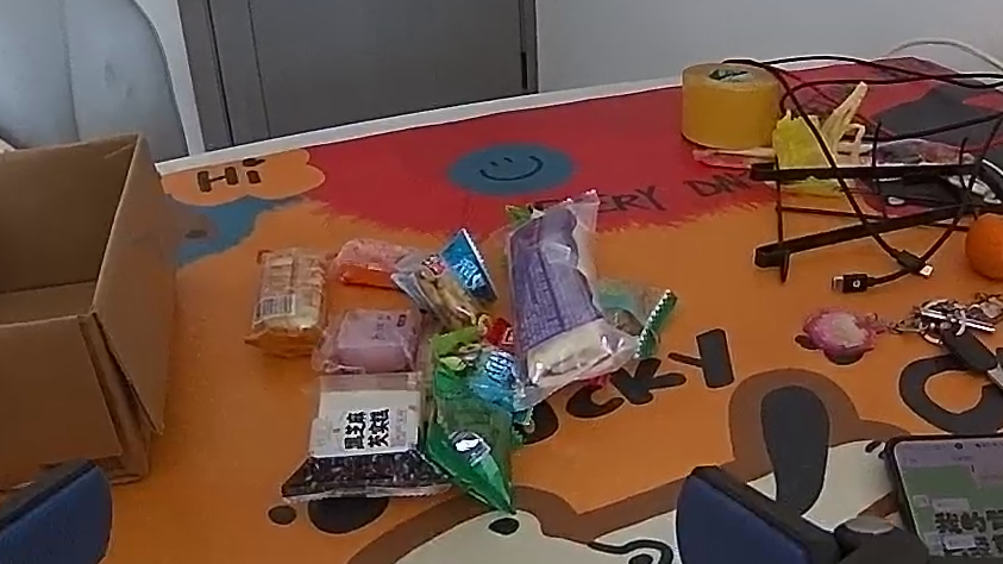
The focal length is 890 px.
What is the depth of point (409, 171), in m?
0.678
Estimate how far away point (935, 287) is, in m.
0.478
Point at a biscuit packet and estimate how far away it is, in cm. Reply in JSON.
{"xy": [289, 300], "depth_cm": 49.5}
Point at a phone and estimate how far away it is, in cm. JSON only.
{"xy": [971, 502], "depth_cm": 32.0}
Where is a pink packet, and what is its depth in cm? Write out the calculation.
Pixel: (370, 338)
Opposite edges: (324, 341), (420, 341)
Size in pixels = 420 − 324 = 96 px
Actual size ≈ 5.0 cm
Distance from the camera = focal length × actual size ÷ size in pixels = 890 × 5.0 ÷ 96 = 46.4 cm
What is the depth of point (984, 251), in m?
0.471
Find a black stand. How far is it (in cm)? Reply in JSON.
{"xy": [888, 187], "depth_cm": 58.3}
